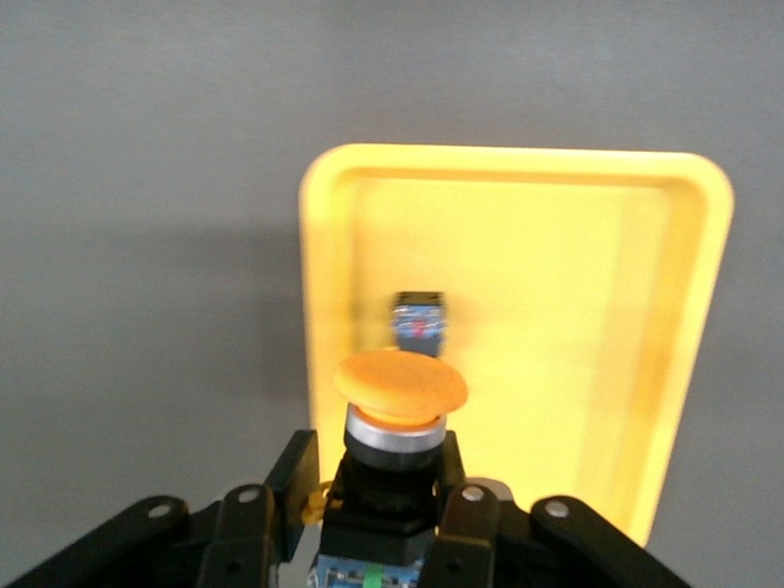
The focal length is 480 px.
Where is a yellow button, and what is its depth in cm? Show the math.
Position in the image: (407, 388)
Edge pixels: (337, 388), (466, 388)
Span in pixels = 466 - 337 = 129 px
Physical span ≈ 3.7 cm
Distance = focal length × physical span / span in pixels = 480 × 3.7 / 129 = 13.8 cm
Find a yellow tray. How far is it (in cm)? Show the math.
Position in the image: (572, 260)
Edge pixels: (304, 273), (695, 355)
Span in pixels = √((695 - 304)² + (355 - 273)²) = 400 px
Physical span ≈ 27.2 cm
Distance = focal length × physical span / span in pixels = 480 × 27.2 / 400 = 32.6 cm
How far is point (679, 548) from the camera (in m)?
0.410
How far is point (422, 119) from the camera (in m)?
0.312
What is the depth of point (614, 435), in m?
0.377
